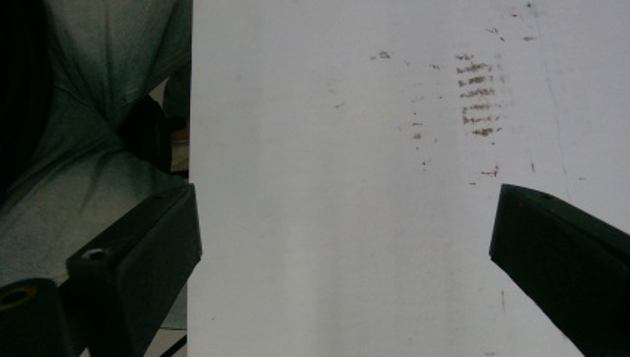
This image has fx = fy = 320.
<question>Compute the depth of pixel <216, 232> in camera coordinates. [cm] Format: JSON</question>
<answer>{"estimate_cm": 25.1}</answer>
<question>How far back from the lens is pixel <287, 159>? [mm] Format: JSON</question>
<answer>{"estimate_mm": 260}</answer>
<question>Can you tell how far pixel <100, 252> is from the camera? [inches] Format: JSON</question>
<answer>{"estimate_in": 2.4}</answer>
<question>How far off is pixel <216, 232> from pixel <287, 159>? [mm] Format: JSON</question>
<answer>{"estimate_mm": 80}</answer>
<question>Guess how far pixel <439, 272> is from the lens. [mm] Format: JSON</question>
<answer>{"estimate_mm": 247}</answer>
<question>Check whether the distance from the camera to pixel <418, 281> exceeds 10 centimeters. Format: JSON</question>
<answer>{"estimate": true}</answer>
